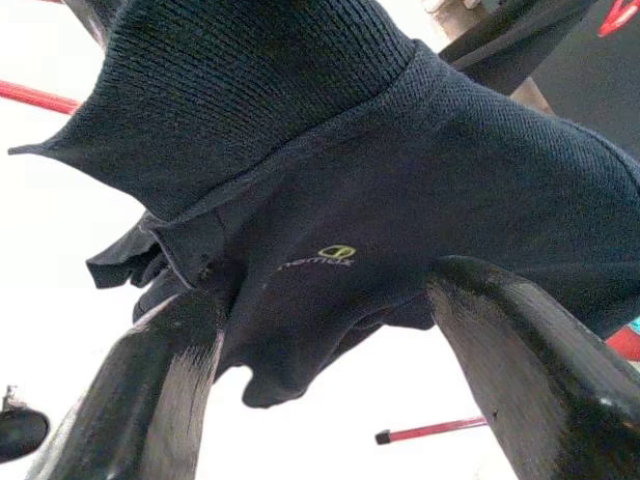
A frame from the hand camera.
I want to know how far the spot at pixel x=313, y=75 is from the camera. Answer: about 0.080 m
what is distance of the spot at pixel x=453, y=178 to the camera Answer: about 0.114 m
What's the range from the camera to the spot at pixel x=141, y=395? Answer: about 0.061 m
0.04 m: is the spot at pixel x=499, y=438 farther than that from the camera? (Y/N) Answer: Y
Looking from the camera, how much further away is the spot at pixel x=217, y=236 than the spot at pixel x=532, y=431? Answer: about 0.081 m
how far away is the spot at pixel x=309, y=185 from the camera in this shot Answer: about 0.112 m
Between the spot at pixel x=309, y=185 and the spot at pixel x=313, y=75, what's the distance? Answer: about 0.036 m
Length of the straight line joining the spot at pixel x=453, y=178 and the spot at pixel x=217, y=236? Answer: about 0.081 m
